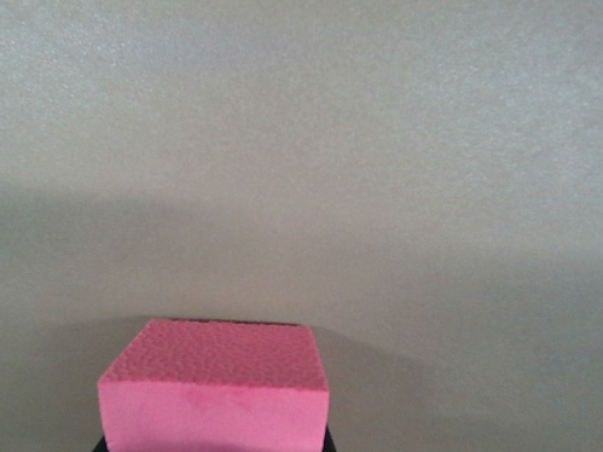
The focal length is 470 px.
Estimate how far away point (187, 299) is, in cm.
18.2
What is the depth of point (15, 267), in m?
0.184
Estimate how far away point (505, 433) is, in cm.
18.4
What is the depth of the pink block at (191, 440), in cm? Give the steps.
Real size ≈ 5.8 cm
Edge pixels: (106, 440), (322, 440)
Apparent size = 322 - 106 = 216 px
Depth = focal length · real size / apparent size = 470 · 5.8 / 216 = 12.6 cm
